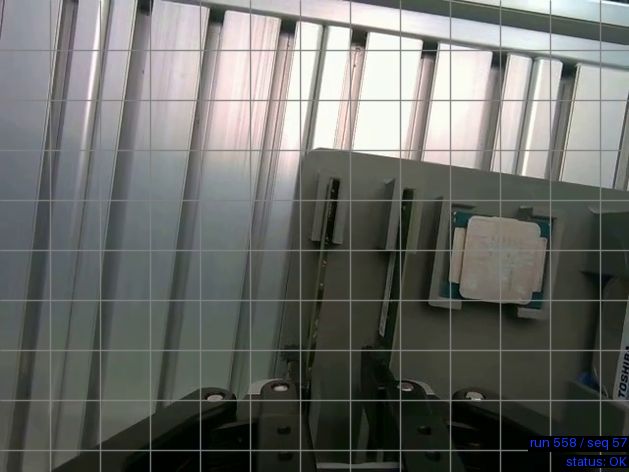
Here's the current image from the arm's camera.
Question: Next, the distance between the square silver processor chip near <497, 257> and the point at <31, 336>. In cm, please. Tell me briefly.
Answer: 25.8 centimeters

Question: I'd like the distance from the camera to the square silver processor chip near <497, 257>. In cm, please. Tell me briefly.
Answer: About 19.5 centimeters from the camera.

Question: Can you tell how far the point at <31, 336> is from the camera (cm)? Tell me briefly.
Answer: Roughly 21.7 centimeters from the viewpoint.

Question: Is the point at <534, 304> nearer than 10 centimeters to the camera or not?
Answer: no

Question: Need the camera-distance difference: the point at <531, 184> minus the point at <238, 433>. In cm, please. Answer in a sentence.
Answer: That's about 11.3 centimeters.

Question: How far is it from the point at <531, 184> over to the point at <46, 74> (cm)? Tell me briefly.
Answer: 27.4 centimeters or so.

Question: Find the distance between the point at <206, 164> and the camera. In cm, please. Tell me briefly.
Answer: Maybe 21.6 centimeters.

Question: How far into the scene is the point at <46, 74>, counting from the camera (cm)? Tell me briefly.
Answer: Looks like 21.3 centimeters.

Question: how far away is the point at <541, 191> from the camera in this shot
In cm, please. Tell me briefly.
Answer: 20.8 centimeters, roughly.

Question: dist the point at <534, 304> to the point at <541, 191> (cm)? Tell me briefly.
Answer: About 6.1 centimeters.

